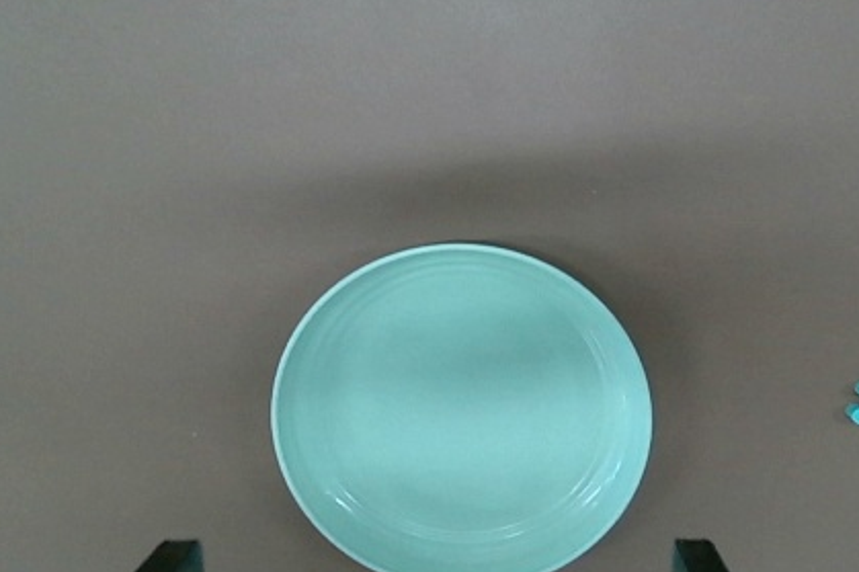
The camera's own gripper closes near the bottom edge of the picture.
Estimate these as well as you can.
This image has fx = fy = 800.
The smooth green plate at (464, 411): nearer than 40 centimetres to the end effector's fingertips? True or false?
True.
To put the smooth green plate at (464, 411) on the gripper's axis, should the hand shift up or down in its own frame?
Down.
